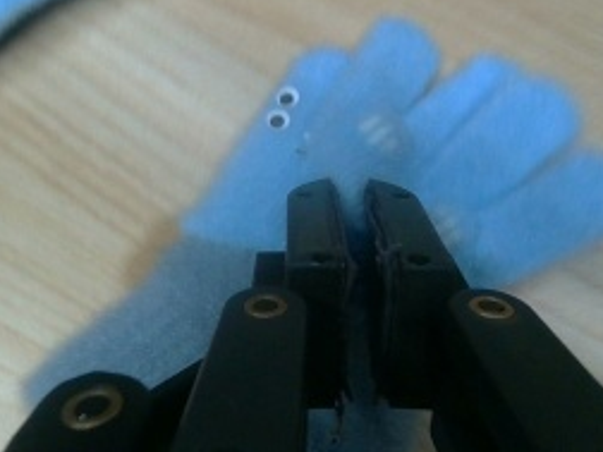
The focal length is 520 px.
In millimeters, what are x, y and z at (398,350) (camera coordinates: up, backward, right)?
(-18, -78, 14)

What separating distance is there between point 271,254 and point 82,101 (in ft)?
0.244

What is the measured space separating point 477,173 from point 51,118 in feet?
0.342

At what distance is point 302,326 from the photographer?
0.068 meters

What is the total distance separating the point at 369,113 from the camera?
11.9 cm

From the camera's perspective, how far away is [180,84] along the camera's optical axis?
0.440 feet

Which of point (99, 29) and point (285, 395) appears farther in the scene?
point (99, 29)

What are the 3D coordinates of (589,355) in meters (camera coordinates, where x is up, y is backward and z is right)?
(-0.028, -0.114, 0.062)

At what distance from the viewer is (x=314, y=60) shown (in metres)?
0.132

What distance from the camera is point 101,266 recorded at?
11.8 cm

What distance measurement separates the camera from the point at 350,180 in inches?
4.39

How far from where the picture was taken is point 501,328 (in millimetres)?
67

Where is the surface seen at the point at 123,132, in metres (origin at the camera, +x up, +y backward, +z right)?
(0.024, -0.129, -0.045)

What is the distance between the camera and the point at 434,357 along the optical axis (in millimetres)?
77

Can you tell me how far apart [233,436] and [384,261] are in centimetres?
3.8

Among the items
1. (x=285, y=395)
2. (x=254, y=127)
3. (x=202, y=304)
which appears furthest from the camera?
(x=254, y=127)

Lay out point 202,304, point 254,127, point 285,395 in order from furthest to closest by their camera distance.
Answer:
1. point 254,127
2. point 202,304
3. point 285,395

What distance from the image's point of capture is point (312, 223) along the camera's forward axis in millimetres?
88

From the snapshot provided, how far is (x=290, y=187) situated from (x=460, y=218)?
0.035 m

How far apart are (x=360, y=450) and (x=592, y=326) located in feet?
0.208

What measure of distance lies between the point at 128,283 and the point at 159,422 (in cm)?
5.9

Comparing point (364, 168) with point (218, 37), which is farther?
point (218, 37)

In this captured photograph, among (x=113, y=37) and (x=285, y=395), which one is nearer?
(x=285, y=395)
